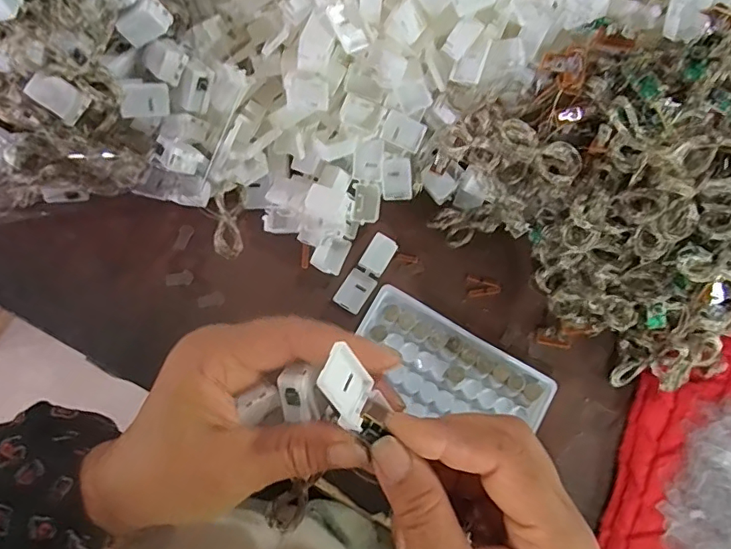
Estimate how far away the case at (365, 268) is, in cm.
35.5
